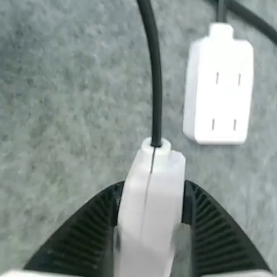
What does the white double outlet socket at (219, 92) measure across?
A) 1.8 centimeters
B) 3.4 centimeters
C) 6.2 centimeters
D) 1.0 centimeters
B
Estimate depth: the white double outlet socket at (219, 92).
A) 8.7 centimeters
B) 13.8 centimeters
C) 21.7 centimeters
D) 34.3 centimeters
B
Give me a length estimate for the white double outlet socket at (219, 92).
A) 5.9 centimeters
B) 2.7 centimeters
A
